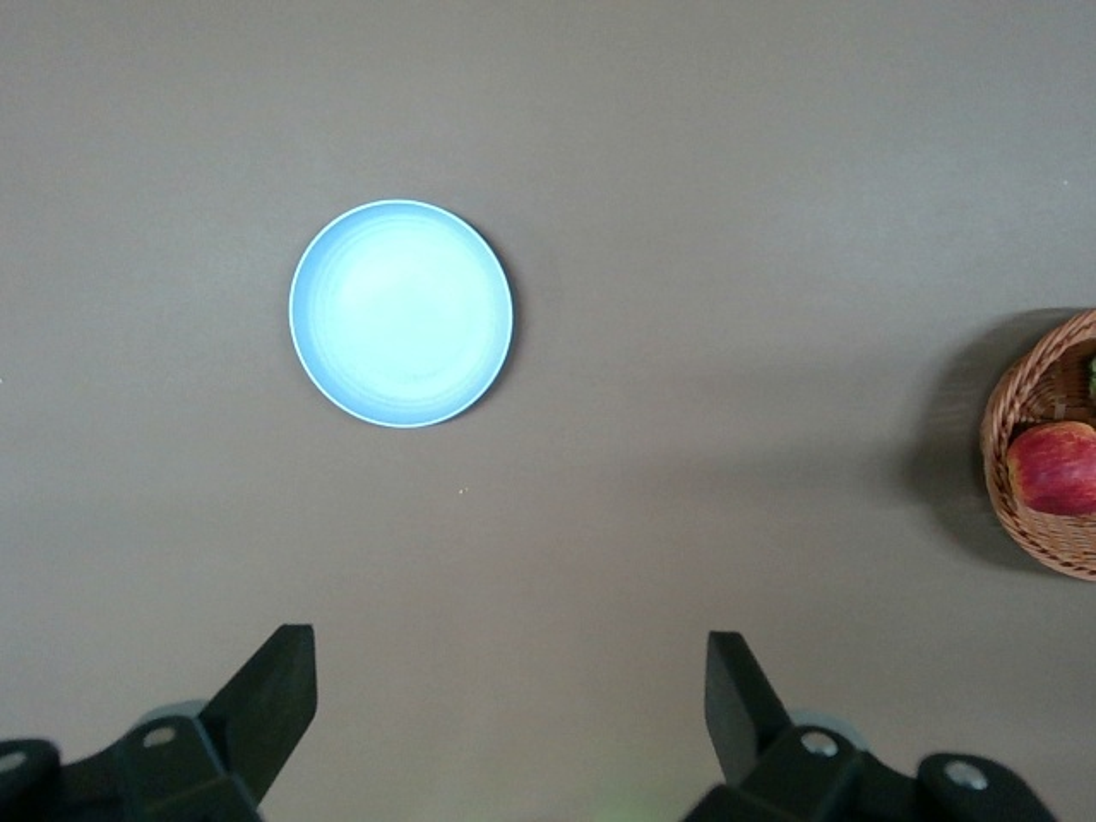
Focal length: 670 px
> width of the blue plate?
about 7.9 inches
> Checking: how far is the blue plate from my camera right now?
about 23.7 inches
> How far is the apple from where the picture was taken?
about 19.5 inches
